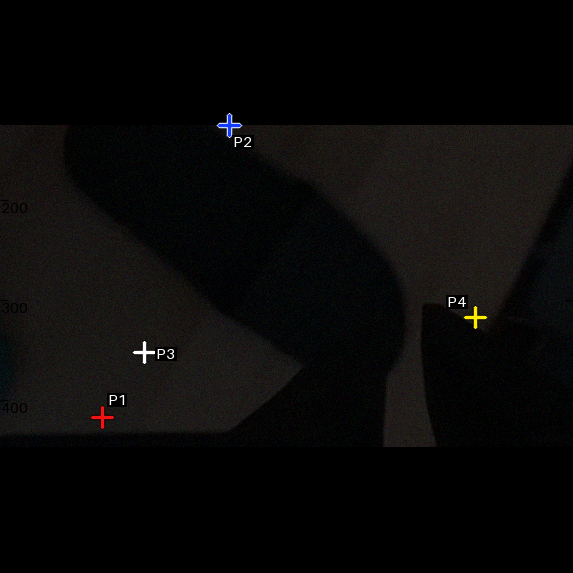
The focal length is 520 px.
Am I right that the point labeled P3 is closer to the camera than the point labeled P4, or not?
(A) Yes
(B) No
A
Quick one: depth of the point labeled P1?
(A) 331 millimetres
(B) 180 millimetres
A
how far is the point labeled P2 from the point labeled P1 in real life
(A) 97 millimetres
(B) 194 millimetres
B
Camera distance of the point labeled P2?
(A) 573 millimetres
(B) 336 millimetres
B
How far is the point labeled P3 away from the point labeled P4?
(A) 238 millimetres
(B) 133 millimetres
A
